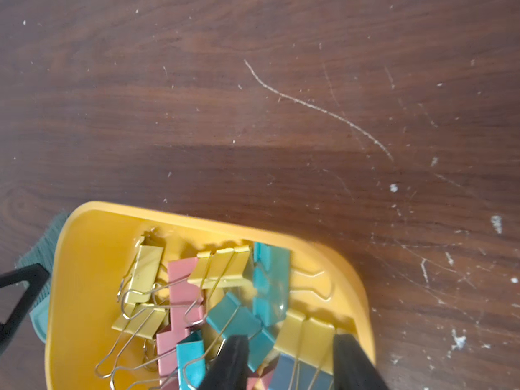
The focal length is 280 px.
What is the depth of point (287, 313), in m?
0.204
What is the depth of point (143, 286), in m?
0.260
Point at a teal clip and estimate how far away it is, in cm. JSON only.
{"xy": [271, 258], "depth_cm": 20.2}
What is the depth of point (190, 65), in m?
0.266
